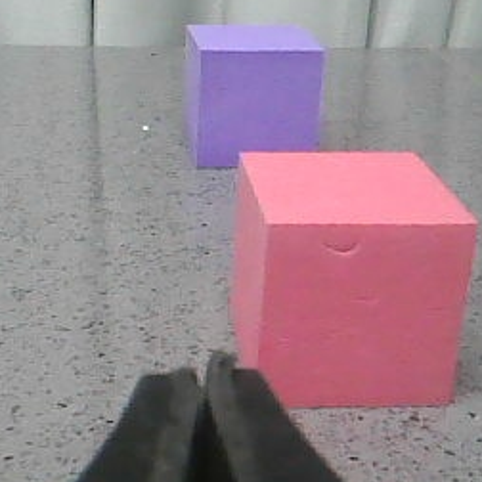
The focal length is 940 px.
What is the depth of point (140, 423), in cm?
10.4
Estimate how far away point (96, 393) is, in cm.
28.2
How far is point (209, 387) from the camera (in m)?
0.12
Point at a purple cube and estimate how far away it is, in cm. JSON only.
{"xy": [255, 77], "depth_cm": 44.7}
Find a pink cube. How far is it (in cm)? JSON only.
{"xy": [356, 243], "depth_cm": 25.5}
